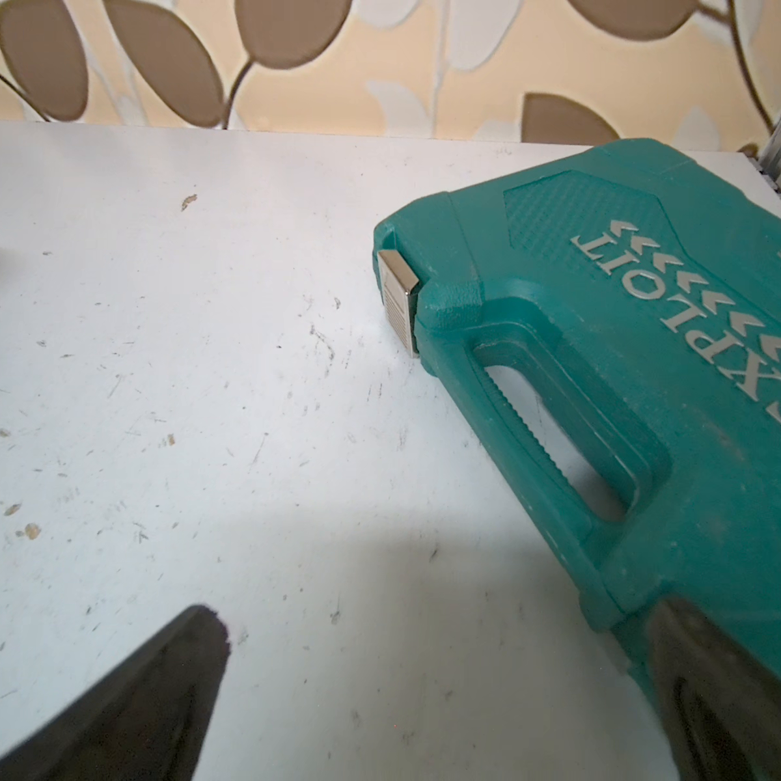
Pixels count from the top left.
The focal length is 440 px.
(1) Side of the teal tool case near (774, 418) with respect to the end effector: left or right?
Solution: Right
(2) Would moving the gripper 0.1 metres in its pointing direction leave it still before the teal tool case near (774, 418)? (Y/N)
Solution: N
